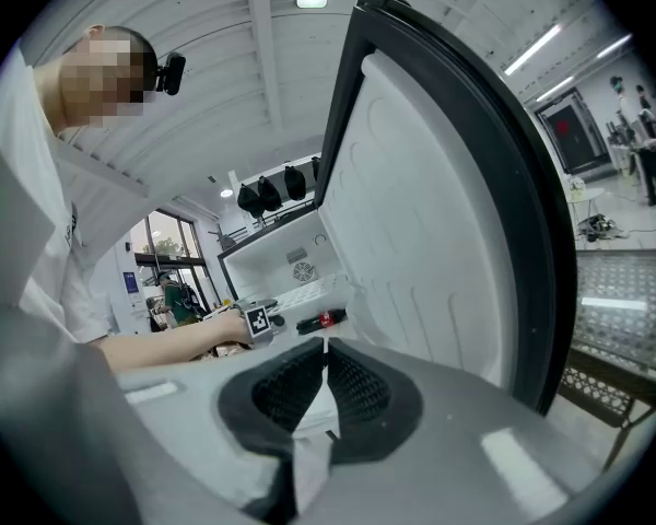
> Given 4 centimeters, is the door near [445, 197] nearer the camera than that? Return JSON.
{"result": false}
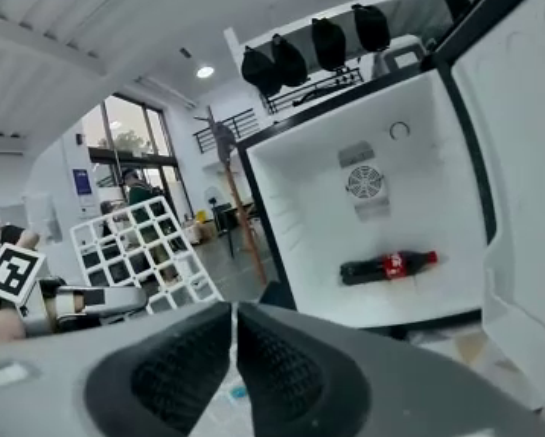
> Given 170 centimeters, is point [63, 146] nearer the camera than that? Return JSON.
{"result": false}
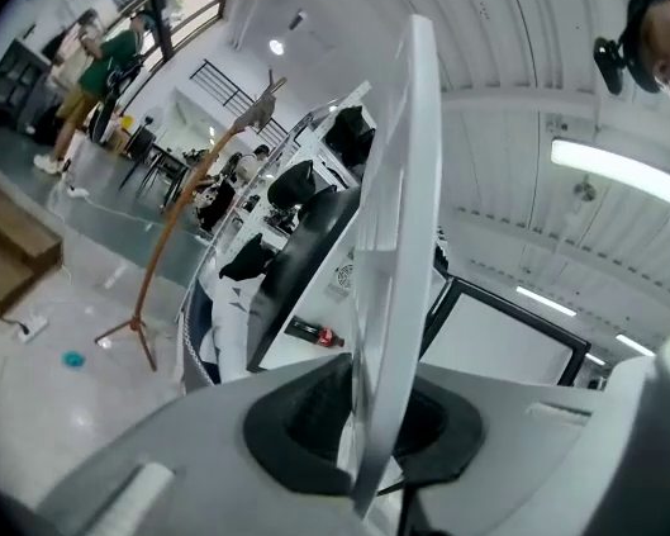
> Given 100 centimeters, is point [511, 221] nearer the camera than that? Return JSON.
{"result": false}
